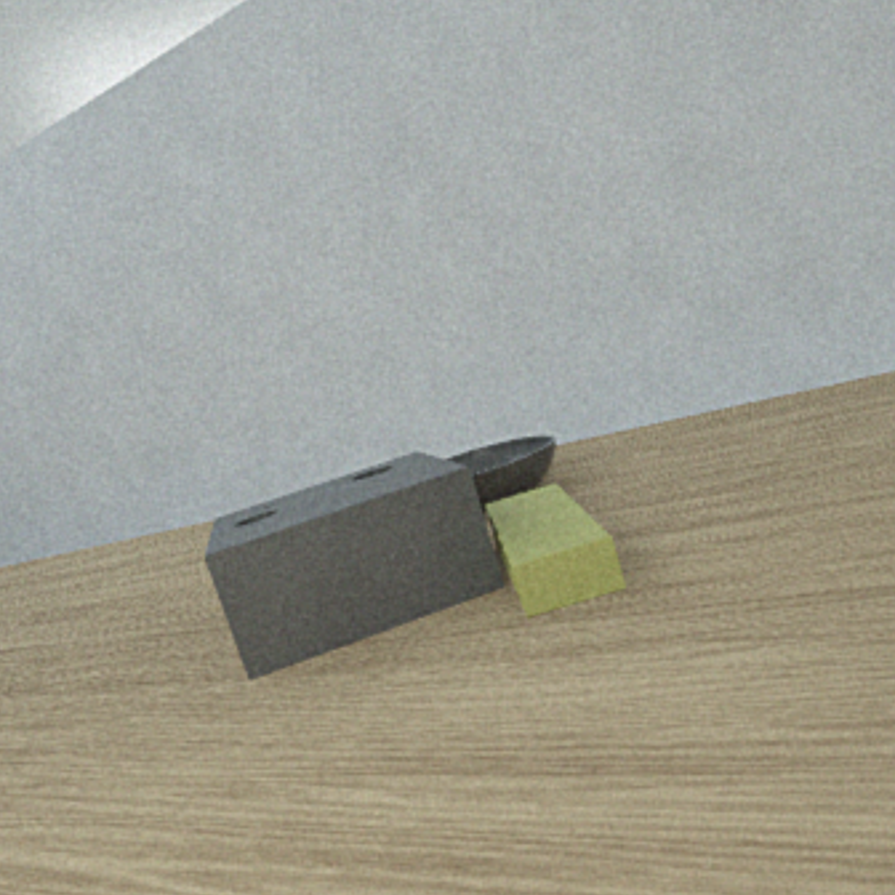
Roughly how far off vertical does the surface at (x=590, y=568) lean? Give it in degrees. About 0°.
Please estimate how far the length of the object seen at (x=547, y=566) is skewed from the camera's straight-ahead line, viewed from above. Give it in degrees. About 0°.
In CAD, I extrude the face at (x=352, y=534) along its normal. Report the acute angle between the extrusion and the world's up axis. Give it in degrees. About 90°.
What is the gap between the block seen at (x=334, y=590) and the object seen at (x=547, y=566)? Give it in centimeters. About 0.4cm.
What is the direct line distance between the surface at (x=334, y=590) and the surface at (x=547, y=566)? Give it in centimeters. About 10.3cm.
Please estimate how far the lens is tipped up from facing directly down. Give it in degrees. About 83°.
